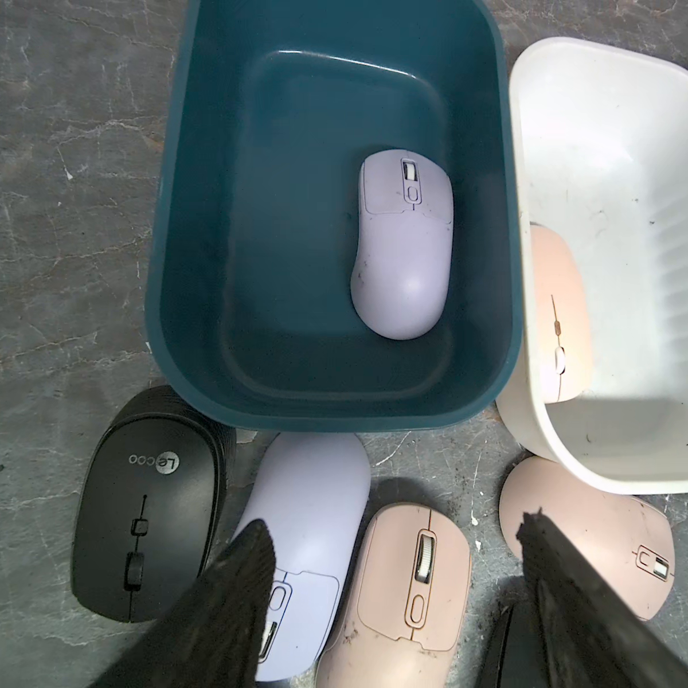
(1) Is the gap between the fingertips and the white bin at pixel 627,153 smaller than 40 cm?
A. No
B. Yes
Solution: B. Yes
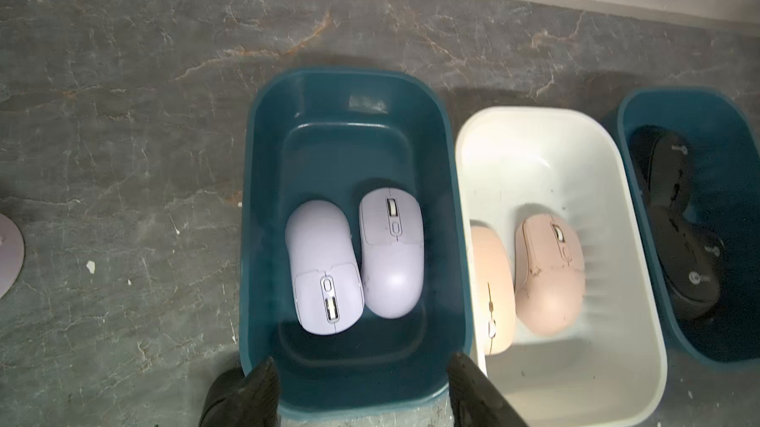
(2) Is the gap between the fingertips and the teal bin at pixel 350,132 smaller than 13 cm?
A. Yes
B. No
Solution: B. No
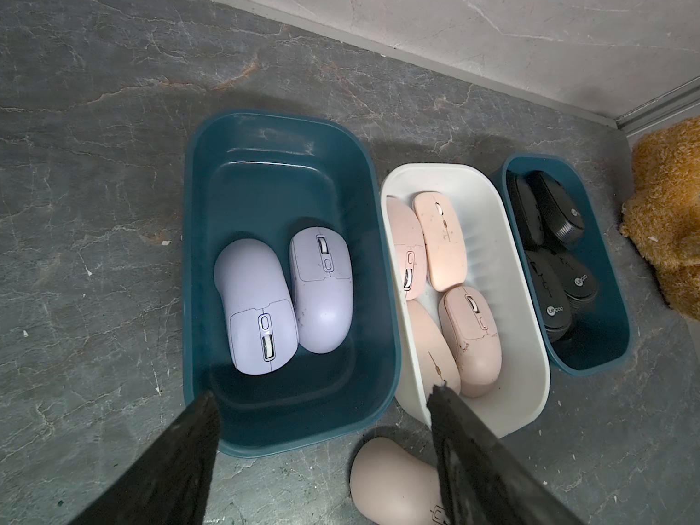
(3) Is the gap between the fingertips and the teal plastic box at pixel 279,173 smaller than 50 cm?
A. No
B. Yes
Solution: B. Yes
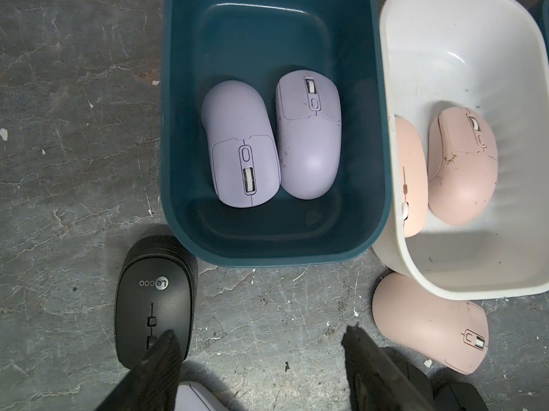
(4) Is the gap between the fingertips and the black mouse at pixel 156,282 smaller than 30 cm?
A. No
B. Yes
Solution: B. Yes
